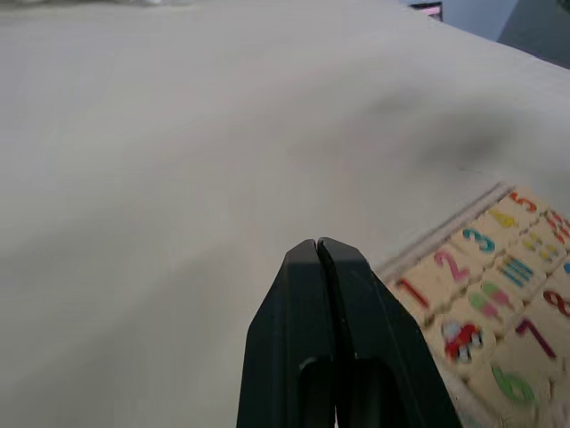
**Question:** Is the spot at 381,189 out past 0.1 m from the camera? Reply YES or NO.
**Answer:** YES

